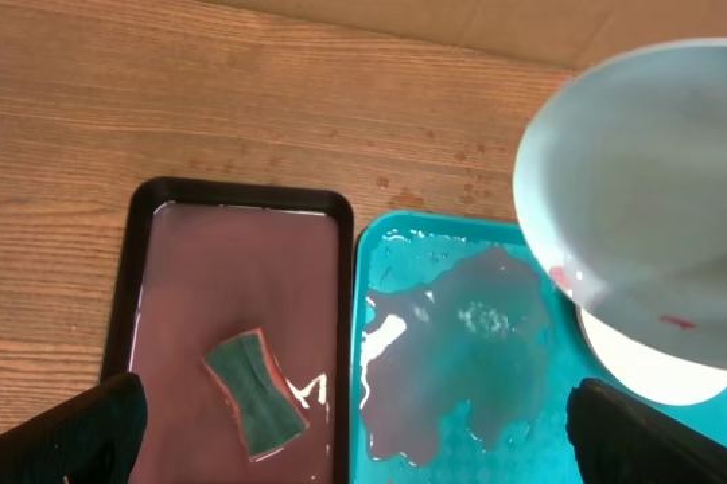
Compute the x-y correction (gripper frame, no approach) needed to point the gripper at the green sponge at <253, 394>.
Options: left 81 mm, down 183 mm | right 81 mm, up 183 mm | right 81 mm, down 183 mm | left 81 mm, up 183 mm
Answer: left 81 mm, down 183 mm
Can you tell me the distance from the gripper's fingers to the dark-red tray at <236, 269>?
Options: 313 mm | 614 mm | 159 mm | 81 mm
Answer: 313 mm
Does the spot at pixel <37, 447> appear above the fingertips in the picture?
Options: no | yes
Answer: no
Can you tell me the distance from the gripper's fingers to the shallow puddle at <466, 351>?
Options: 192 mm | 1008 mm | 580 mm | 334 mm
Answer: 334 mm
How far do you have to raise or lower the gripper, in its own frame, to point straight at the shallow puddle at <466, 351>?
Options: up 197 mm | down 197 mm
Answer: down 197 mm
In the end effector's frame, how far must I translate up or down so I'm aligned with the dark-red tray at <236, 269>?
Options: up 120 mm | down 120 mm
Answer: down 120 mm
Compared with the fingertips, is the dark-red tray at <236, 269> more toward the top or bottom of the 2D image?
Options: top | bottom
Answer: top
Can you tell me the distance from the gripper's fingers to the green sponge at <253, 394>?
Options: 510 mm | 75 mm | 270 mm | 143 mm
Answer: 270 mm
